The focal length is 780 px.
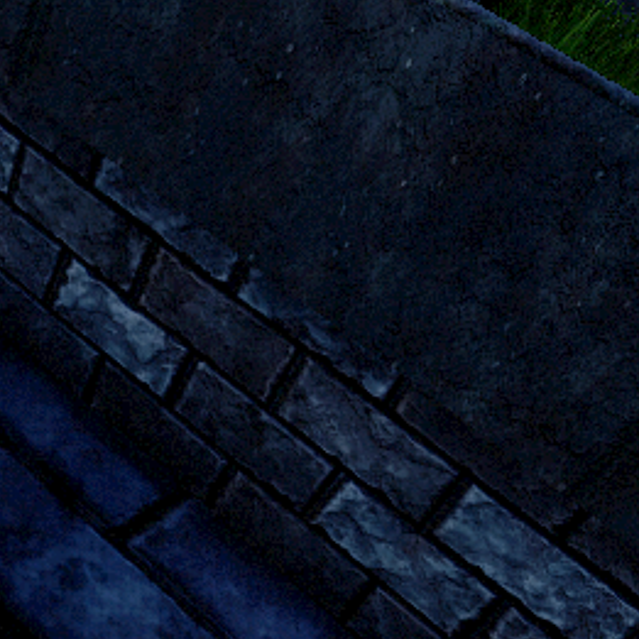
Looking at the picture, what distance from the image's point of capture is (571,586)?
136 cm

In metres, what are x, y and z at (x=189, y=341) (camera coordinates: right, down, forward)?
(-0.27, 0.05, 1.58)

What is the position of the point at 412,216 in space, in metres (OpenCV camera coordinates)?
(0.14, -0.16, 1.35)

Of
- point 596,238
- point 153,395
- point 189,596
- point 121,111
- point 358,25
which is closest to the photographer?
point 596,238

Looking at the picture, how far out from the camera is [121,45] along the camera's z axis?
1.51 m

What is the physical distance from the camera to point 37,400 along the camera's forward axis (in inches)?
64.4

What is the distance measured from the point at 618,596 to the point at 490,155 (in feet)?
2.46

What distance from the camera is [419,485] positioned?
1.44 m

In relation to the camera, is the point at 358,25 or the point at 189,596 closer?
the point at 358,25

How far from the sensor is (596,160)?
1224mm

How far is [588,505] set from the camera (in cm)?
132

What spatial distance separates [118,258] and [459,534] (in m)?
0.87

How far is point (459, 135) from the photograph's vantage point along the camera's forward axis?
1.29 meters

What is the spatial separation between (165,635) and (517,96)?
1032 millimetres

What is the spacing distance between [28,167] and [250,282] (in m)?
0.58

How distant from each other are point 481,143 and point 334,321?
381 millimetres

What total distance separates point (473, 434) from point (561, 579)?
0.95ft

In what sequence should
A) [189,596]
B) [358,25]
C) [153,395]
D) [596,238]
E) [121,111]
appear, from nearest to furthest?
[596,238] < [358,25] < [189,596] < [121,111] < [153,395]

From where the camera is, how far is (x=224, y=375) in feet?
5.13

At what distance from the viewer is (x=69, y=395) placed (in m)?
1.71

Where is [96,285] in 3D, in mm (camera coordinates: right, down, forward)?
(-483, -68, 1653)

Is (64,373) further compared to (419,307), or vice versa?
(64,373)

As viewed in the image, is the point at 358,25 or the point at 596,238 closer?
the point at 596,238
